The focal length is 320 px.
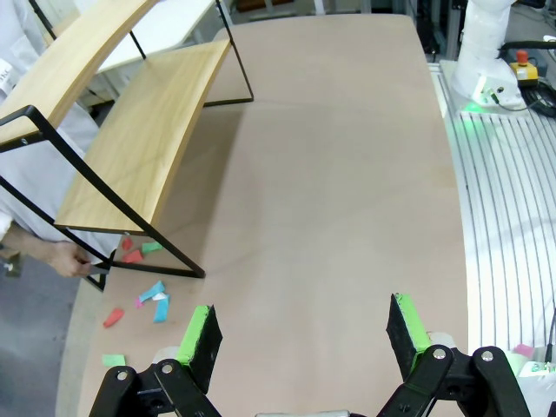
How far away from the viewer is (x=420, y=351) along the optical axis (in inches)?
3.66

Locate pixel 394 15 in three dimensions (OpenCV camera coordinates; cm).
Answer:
(33.7, -59.1, 76.5)

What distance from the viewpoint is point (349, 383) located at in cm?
36.1

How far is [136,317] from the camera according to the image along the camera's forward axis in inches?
18.35

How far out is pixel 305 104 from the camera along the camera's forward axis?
0.624 meters

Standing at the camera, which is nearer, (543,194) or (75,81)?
(75,81)

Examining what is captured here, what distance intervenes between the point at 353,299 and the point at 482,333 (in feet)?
0.950

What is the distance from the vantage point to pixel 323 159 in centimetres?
54.5

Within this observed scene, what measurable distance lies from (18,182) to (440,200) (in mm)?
786

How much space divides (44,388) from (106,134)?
181.7 centimetres

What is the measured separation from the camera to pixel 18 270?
1.745 m

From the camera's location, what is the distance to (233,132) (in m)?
0.626

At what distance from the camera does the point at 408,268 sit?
420 millimetres

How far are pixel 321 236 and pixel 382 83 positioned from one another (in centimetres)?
37.9

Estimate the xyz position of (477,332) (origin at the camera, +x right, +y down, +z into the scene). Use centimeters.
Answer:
(35.6, 21.5, 46.8)

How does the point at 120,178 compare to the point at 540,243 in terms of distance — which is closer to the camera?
the point at 120,178

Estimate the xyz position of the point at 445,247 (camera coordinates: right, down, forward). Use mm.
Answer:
(242, 49, 422)

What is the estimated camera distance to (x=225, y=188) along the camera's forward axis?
55.7cm

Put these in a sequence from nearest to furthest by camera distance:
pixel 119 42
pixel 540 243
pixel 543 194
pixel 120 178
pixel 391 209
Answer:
pixel 119 42
pixel 120 178
pixel 391 209
pixel 540 243
pixel 543 194

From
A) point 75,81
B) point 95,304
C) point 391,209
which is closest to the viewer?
point 75,81

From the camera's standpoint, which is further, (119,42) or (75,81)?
(119,42)

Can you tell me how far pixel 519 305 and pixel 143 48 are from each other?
1347mm

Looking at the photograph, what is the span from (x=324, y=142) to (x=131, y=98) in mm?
363
